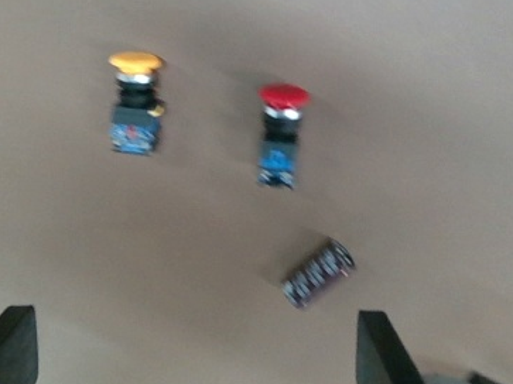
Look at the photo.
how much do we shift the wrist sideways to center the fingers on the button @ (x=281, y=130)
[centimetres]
right: 4.8 cm
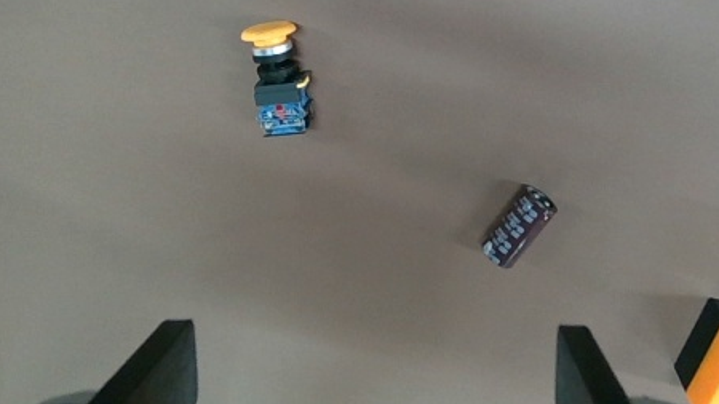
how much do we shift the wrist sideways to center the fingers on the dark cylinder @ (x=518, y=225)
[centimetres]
right: 8.7 cm
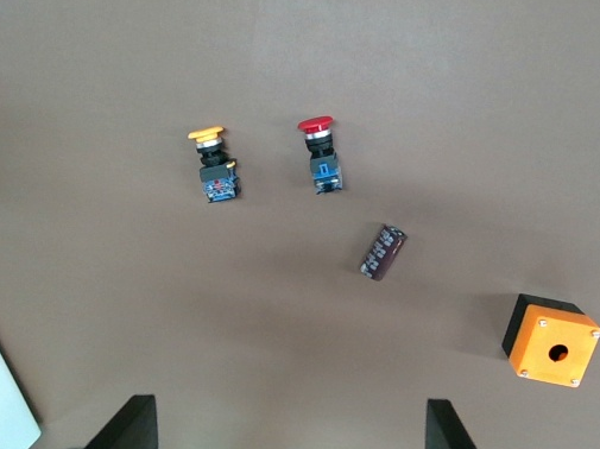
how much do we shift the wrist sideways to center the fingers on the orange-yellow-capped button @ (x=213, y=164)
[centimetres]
left: 11.0 cm
